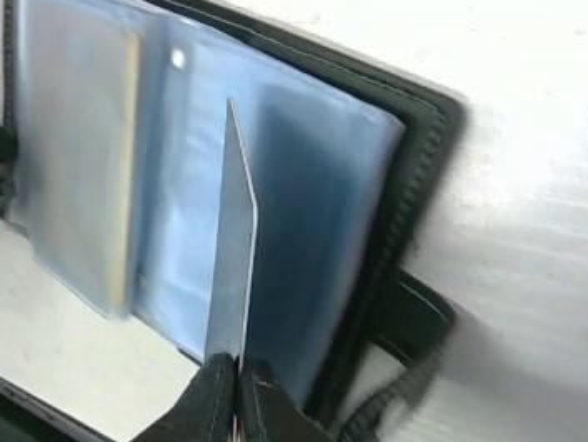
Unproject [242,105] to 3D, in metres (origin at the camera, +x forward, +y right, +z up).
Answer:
(0.168, -0.013, 0.029)

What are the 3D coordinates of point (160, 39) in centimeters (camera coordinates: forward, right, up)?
(18.0, -3.6, 4.9)

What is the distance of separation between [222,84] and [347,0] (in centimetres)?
3.7

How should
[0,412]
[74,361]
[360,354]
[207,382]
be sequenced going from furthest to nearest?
[0,412], [74,361], [360,354], [207,382]

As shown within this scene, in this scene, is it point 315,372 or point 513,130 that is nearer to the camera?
point 513,130

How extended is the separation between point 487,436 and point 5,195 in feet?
0.537

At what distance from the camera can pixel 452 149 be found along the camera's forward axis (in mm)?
148

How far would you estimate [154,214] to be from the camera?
19.7 cm

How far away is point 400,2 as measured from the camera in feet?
0.488

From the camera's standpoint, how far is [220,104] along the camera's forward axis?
17.2 centimetres

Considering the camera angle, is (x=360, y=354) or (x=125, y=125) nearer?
(x=360, y=354)

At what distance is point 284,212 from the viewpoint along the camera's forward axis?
168mm

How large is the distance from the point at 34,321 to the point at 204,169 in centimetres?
12.4

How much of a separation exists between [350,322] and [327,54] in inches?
2.57

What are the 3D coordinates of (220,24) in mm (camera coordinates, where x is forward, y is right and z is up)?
(173, -19, 50)

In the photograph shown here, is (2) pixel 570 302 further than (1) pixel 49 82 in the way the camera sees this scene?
No

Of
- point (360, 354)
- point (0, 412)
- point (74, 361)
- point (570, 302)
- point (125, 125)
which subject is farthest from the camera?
point (0, 412)

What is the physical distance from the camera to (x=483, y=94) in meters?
0.143

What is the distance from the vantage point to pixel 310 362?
175mm

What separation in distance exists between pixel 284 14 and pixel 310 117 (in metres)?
0.028

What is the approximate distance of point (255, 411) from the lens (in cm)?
10.5

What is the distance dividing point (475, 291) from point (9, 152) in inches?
6.60

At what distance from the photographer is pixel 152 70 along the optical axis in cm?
18.2
